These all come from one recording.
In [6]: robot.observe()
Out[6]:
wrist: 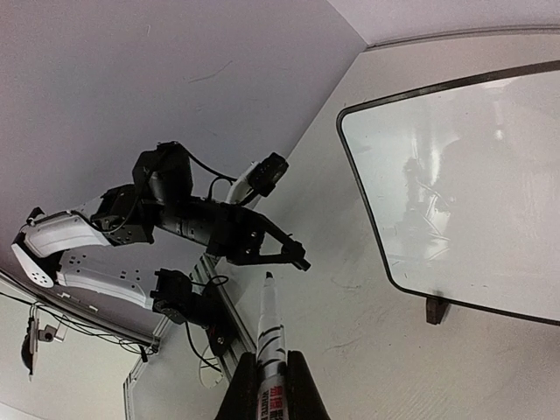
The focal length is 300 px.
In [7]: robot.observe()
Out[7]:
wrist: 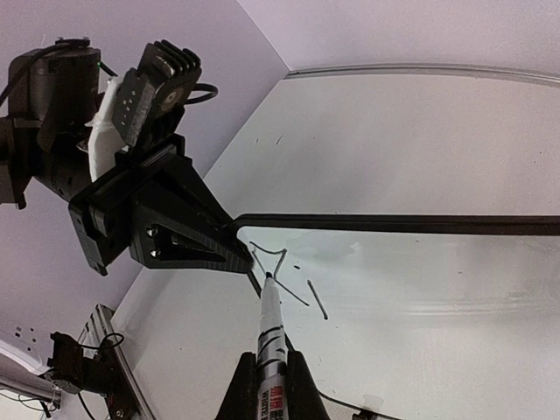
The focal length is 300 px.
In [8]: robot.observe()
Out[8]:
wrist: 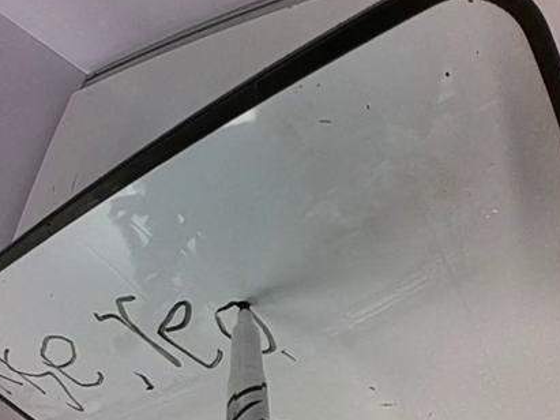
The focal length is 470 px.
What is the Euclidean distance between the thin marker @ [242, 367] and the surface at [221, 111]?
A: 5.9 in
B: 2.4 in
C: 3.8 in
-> B
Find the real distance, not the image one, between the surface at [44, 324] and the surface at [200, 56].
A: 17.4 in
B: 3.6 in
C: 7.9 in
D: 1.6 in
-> A
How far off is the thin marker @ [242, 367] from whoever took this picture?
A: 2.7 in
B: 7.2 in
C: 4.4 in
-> C
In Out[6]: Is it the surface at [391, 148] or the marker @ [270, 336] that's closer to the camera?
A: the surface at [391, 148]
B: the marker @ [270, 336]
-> B
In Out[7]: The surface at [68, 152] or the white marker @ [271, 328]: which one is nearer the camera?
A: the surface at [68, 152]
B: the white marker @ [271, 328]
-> B
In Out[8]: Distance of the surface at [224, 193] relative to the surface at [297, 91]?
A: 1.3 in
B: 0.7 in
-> A
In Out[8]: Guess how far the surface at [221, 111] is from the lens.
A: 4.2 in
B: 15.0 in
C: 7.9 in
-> A
